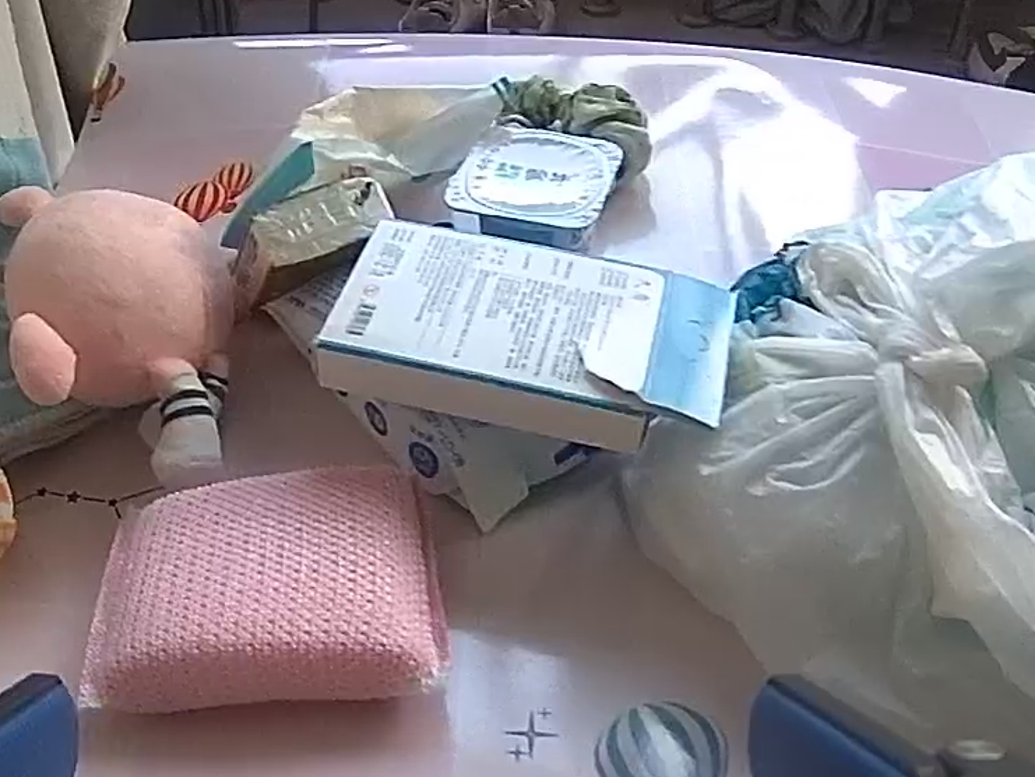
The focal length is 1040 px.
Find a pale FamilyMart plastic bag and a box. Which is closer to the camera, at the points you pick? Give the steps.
Pale FamilyMart plastic bag: pixel (958, 494), depth ≈ 26.6 cm
Box: pixel (454, 324), depth ≈ 34.9 cm
Depths: 26.6 < 34.9
Closer: pale FamilyMart plastic bag
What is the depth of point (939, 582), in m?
0.273
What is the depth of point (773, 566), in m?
0.297
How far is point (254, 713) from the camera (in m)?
0.315
